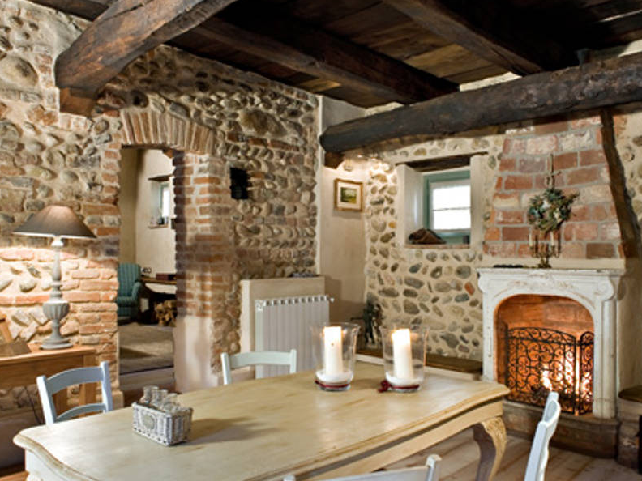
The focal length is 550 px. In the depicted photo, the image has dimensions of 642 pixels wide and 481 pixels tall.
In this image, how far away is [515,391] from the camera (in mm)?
4042

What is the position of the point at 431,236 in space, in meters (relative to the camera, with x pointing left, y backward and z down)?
(-1.04, -5.08, -0.04)

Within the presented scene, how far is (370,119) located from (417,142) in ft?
1.80

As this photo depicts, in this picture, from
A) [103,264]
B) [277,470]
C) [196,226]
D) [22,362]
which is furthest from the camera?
[196,226]

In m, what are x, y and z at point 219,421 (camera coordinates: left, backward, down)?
(0.35, -1.88, 0.62)

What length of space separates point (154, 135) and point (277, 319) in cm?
176

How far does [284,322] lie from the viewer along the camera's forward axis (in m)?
4.69

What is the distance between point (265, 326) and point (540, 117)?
2.66m

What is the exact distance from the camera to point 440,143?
489cm

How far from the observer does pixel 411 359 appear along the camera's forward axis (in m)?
2.24

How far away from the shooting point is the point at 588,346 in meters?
3.68

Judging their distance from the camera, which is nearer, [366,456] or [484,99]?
[366,456]

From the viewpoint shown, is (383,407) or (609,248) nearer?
(383,407)

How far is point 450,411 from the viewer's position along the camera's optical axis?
2011 mm

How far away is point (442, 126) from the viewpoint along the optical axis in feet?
13.7

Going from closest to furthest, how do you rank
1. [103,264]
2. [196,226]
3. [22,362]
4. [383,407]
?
[383,407] → [22,362] → [103,264] → [196,226]

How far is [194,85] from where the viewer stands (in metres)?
4.31

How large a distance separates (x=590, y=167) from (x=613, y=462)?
1946 millimetres

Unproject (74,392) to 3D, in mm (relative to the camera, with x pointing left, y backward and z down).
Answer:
(1613, -3675, 1001)

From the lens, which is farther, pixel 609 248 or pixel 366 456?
pixel 609 248

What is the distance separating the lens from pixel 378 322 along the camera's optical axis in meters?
5.40

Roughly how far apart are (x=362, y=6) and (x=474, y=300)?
2599 mm

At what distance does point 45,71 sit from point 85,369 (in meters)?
2.19
